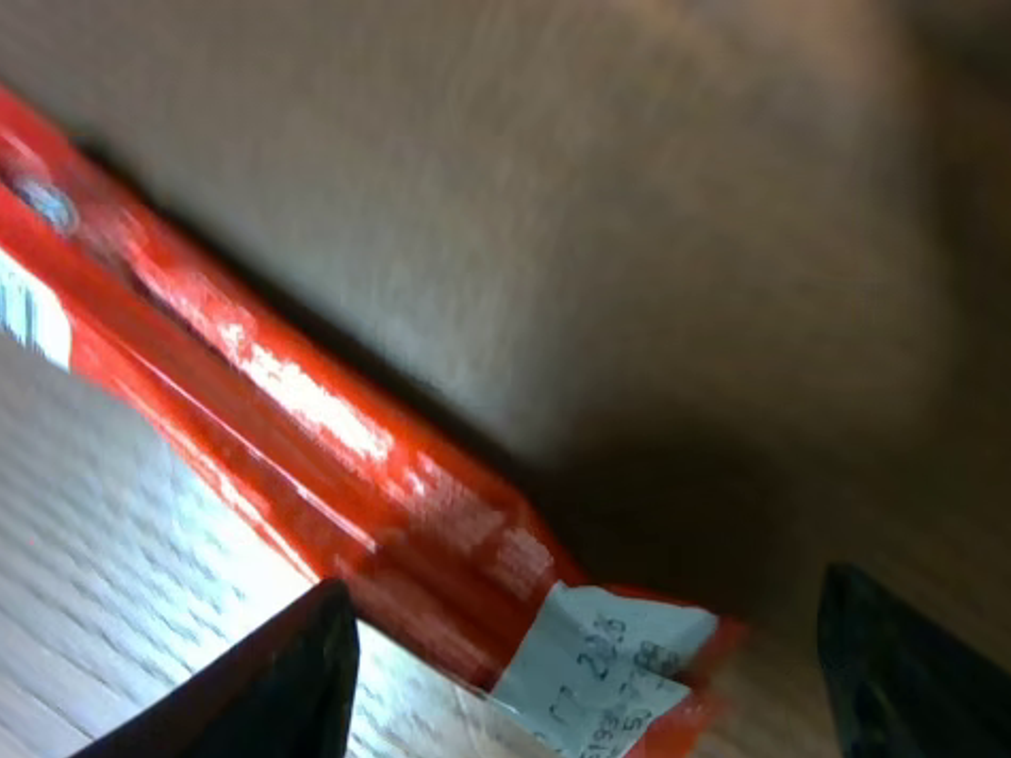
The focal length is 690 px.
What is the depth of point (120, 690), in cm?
11.8
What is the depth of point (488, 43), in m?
0.107
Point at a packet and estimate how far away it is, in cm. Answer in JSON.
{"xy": [37, 248], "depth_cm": 10.9}
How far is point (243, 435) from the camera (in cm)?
10.7
